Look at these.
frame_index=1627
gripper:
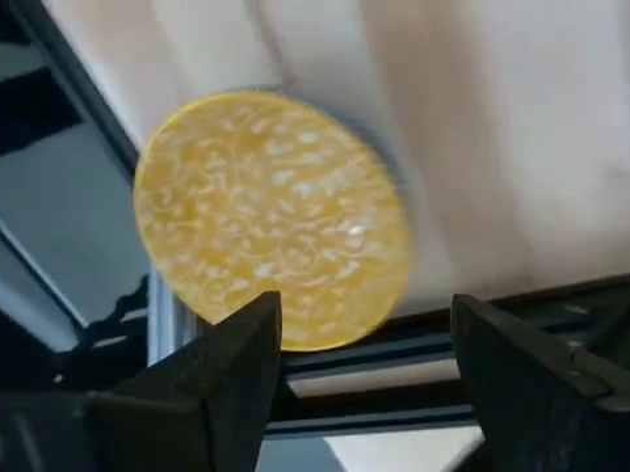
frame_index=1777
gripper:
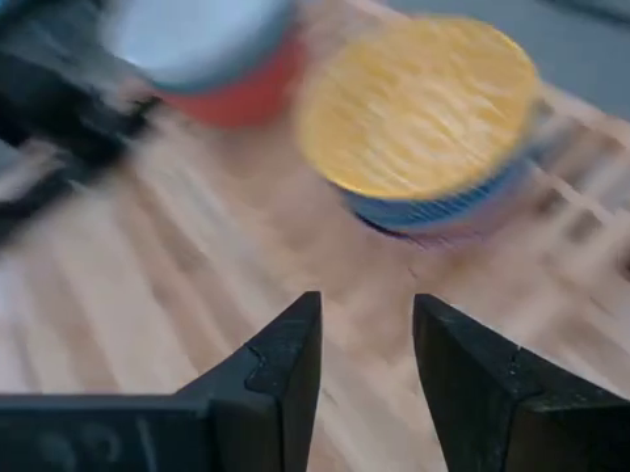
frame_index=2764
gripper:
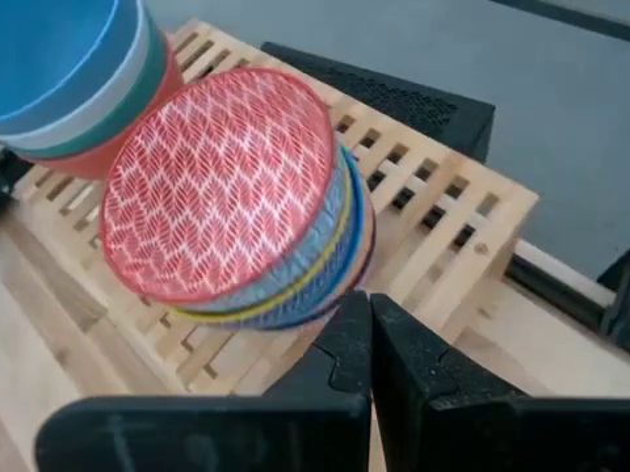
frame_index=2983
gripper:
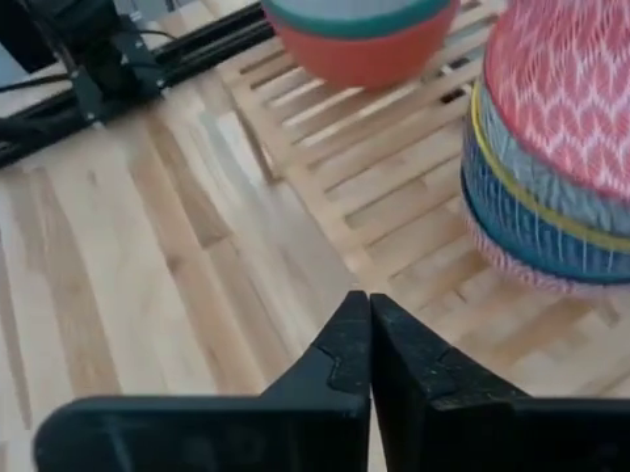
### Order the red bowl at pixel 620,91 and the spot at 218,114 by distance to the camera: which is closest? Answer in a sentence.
The red bowl at pixel 620,91 is closer to the camera.

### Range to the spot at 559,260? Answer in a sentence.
I'd estimate 6.9 inches.

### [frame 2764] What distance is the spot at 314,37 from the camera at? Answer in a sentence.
It's roughly 69.2 inches from the lens.

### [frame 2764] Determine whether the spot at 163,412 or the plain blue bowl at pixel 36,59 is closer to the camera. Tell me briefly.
The spot at 163,412, I think.

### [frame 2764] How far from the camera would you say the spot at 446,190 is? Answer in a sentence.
That's 12.3 inches.

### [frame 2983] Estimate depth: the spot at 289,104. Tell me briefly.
Maybe 13.9 inches.

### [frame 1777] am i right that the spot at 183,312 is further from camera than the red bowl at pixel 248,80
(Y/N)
Y.

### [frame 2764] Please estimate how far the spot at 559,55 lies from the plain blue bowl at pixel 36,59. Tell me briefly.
Somewhere around 63.3 inches.

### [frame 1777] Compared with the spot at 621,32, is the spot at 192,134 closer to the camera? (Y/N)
Y.

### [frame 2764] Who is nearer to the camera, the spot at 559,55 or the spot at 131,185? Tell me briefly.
the spot at 131,185

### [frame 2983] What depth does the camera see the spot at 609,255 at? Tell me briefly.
About 6.3 inches from the camera.

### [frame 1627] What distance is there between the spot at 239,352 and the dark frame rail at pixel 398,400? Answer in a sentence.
My estimate is 6.8 inches.

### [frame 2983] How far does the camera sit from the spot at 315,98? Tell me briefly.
Close to 13.8 inches.

